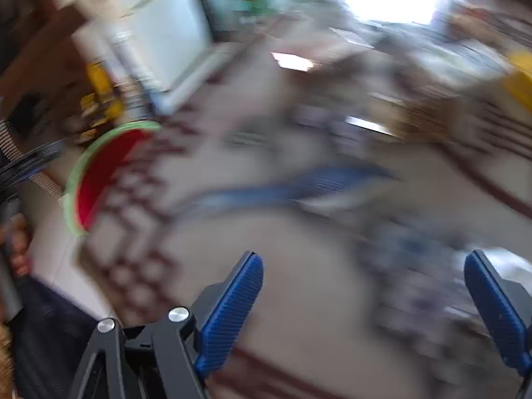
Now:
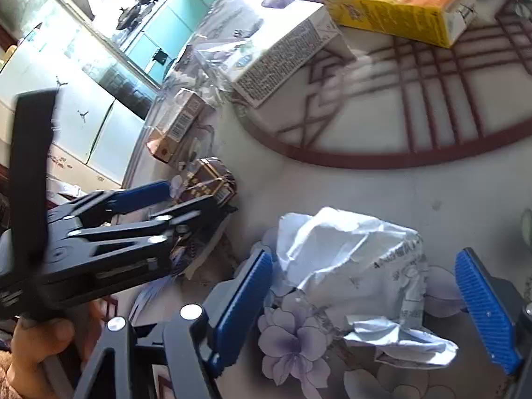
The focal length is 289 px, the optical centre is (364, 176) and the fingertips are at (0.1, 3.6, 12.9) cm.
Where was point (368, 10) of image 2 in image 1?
out of view
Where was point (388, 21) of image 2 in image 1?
out of view
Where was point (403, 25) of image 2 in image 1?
out of view
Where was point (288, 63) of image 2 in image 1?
[470, 92]
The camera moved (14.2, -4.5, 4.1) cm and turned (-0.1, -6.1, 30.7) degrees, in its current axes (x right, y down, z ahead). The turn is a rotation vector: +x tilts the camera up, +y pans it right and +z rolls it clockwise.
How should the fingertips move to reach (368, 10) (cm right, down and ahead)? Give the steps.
In image 1: out of view, so can't triangulate
Depth by eye ≈ 21.4 cm
Right of the camera ≈ 0.4 cm
Down from the camera ≈ -13.9 cm
From the fingertips = (right, down, depth) − fingertips = (0.4, -13.9, 21.4) − (0.1, 3.6, 12.9) = (0.3, -17.5, 8.5) cm
Between the fingers? no
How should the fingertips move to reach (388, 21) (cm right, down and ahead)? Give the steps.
In image 1: out of view, so can't triangulate
Depth by eye ≈ 21.1 cm
Right of the camera ≈ 1.9 cm
Down from the camera ≈ -12.6 cm
From the fingertips = (right, down, depth) − fingertips = (1.9, -12.6, 21.1) − (0.1, 3.6, 12.9) = (1.8, -16.2, 8.2) cm
Between the fingers? no
